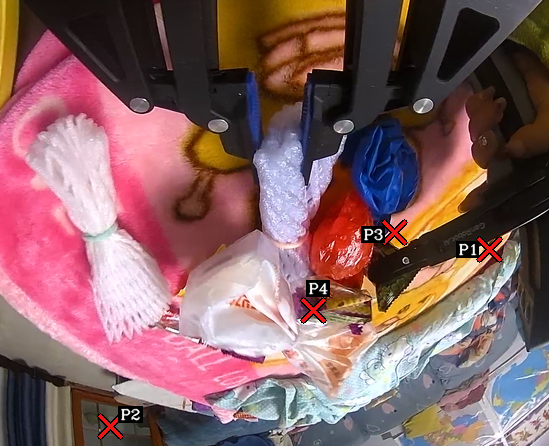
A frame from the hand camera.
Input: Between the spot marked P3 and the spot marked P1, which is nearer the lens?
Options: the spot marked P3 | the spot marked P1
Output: the spot marked P3
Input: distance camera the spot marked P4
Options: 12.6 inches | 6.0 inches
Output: 6.0 inches
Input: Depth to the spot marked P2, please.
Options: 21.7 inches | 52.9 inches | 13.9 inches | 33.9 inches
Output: 52.9 inches
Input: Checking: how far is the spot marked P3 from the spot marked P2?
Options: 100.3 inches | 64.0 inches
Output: 100.3 inches
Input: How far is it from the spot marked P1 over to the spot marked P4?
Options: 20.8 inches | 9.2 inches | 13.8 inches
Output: 20.8 inches
